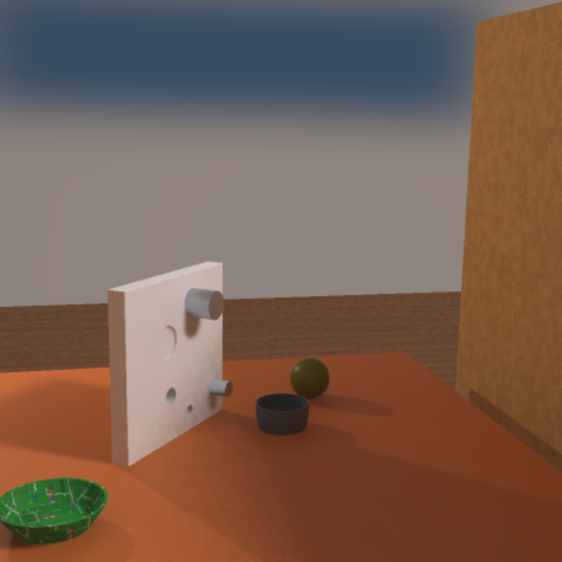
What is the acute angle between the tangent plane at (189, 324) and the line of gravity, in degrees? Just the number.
0

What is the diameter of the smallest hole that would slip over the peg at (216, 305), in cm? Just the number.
3.6

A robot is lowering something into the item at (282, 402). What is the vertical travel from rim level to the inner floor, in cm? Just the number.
3.0

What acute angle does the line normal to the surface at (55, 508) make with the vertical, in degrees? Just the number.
1

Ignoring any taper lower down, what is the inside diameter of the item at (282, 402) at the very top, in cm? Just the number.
6.5

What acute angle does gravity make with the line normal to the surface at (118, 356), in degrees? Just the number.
90

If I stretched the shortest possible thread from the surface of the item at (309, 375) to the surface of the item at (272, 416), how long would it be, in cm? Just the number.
5.7

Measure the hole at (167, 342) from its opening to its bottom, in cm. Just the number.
0.4

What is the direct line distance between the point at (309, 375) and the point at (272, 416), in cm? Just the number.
13.0

